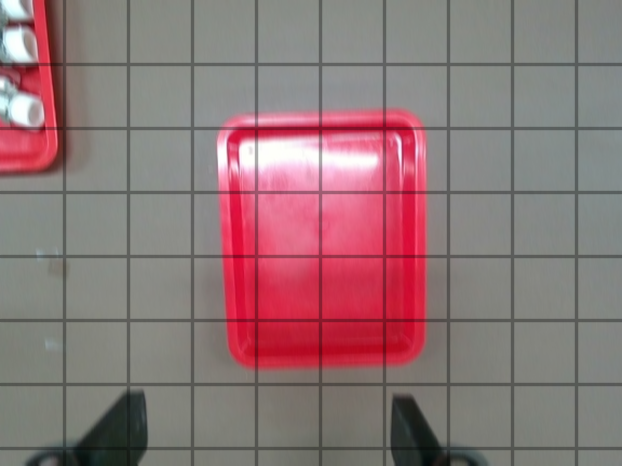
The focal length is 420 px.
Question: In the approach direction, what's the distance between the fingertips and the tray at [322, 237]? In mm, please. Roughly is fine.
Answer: Approximately 409 mm.

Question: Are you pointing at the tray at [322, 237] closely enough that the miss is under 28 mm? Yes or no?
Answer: No.

